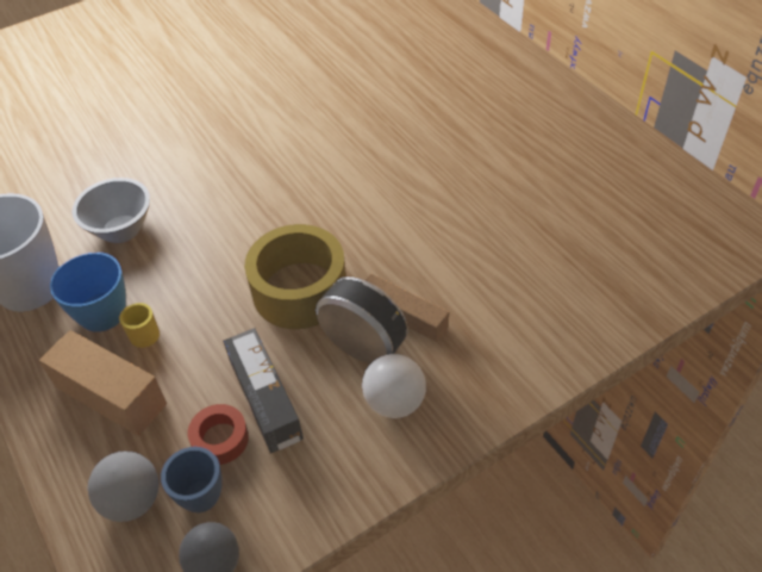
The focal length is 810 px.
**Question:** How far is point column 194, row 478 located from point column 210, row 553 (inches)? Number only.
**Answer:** 3.7

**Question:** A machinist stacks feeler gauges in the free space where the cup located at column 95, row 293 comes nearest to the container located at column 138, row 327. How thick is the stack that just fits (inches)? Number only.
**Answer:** 0.4

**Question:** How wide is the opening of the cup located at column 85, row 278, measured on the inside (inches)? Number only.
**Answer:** 2.6

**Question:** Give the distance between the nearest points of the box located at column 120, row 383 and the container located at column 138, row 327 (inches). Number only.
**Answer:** 1.4

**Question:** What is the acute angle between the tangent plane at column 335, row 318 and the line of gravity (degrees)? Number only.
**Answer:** 0

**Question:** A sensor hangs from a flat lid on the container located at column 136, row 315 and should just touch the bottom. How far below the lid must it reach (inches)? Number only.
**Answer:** 1.2

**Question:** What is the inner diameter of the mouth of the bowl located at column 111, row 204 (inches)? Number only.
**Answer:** 3.0

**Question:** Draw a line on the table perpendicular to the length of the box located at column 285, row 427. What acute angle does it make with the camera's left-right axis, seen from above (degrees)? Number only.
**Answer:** 23

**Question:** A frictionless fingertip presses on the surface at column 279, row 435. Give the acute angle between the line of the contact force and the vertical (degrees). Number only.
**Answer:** 89

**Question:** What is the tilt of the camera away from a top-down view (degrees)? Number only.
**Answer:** 40

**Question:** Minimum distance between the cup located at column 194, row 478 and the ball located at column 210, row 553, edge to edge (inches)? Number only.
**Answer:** 0.7

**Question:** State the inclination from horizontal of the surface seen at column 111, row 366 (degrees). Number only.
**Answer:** 0

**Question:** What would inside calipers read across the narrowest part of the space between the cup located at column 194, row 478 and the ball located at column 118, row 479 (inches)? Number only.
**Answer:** 0.3

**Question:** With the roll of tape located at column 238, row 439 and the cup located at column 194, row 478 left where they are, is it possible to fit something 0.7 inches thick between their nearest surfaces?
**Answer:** No.

